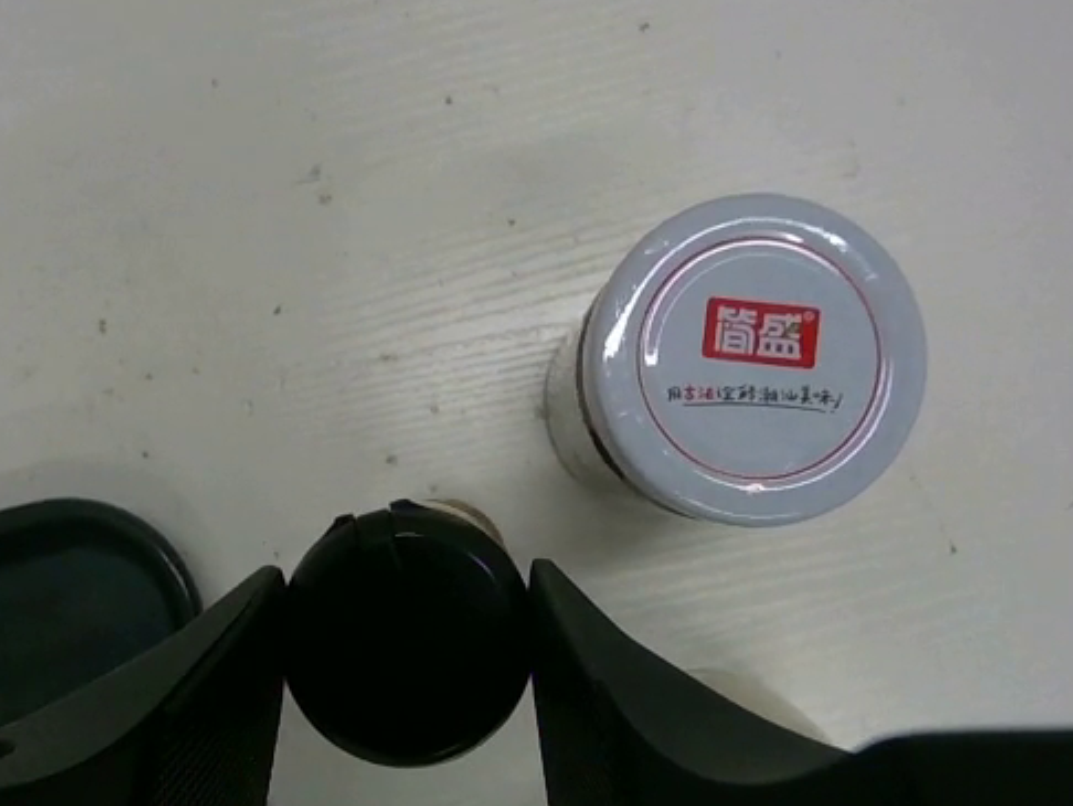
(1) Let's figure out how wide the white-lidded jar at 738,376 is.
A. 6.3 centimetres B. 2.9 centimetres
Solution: A
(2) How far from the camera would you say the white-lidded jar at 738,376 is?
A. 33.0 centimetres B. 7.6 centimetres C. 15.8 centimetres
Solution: C
